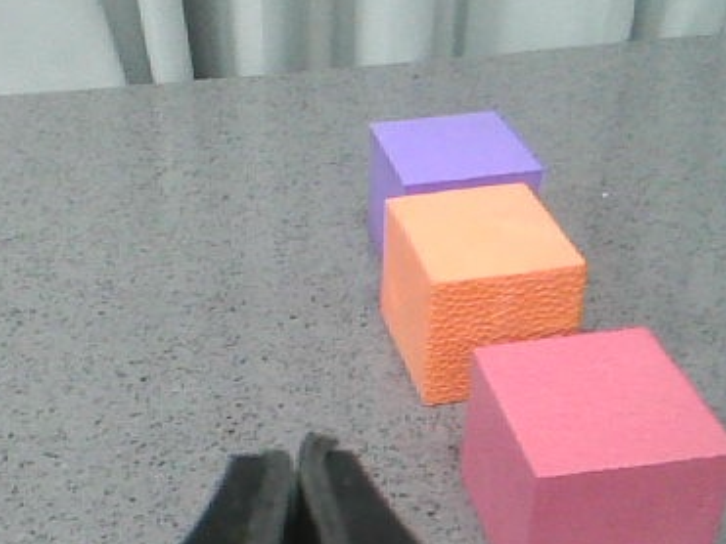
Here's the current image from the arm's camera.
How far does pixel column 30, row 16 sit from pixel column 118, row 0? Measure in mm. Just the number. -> 58
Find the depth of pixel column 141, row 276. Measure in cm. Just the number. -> 45.0
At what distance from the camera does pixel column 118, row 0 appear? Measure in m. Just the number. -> 0.627
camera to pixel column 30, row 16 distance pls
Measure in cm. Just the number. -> 60.1
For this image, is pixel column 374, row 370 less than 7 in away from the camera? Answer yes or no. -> no
